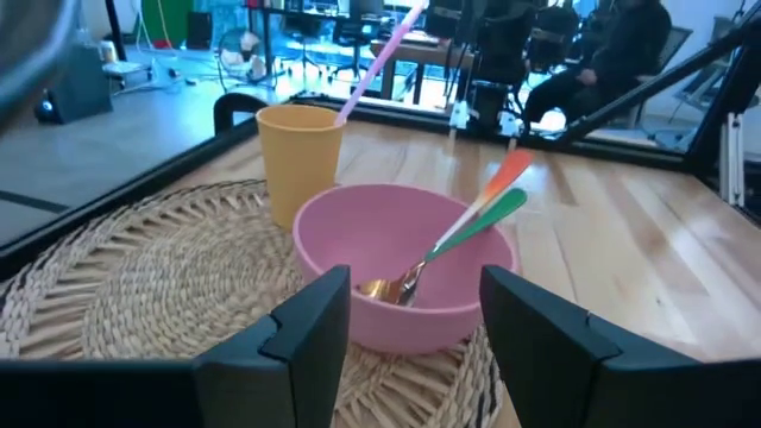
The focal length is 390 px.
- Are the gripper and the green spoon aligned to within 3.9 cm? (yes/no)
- no
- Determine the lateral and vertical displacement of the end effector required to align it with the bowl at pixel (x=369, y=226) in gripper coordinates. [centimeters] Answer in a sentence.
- It's 2.3 cm to the left and 6.2 cm down.
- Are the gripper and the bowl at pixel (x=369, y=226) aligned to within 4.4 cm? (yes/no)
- no
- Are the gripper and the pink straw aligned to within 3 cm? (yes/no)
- no
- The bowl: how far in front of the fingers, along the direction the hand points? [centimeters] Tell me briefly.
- About 20.4 cm.
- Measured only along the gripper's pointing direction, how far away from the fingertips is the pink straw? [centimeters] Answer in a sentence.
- That'd be 26.5 cm.
